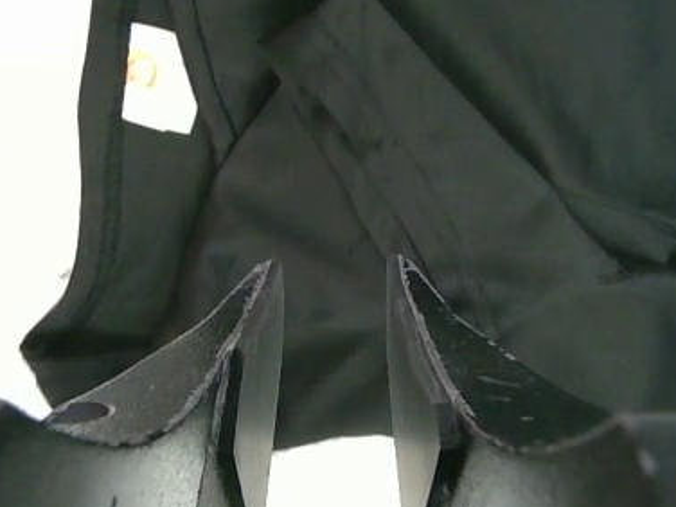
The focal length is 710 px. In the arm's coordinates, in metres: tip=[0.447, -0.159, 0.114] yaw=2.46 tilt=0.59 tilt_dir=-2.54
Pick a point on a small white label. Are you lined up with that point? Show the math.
Small white label: at (159, 101)
Spot straight below the gripper: (281, 155)
Gap right in the picture: about -0.040 m
Gap up in the picture: about 0.020 m
Picture right, in the arm's axes = (cos(yaw), sin(yaw)) = (cos(2.46), sin(2.46)) = (-0.777, 0.630)
Picture up, in the arm's axes = (-sin(yaw), cos(yaw)) = (-0.630, -0.777)
Move = gap right * picture right + gap up * picture up = -0.040 * (-0.777, 0.630) + 0.020 * (-0.630, -0.777) = (0.018, -0.041) m
Target = tip + move = (0.447, -0.159) + (0.018, -0.041) = (0.465, -0.200) m
Length of the move = sqrt(0.018^2 + (-0.041)^2) = 0.045 m
Lined up (within 0.02 m)? 0.045 >= 0.02, so no
